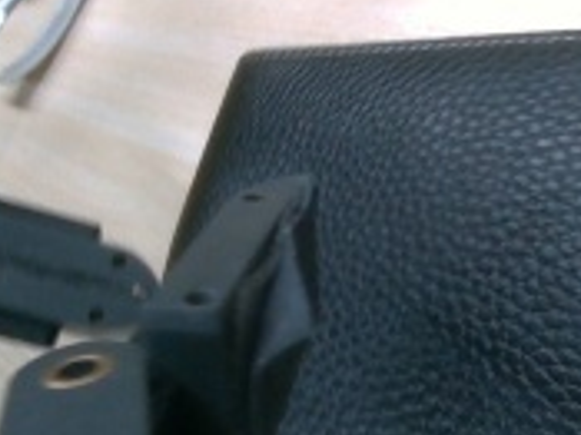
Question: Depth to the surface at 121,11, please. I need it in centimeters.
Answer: 26.5 cm

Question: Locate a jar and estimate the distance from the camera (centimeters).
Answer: No jar visible

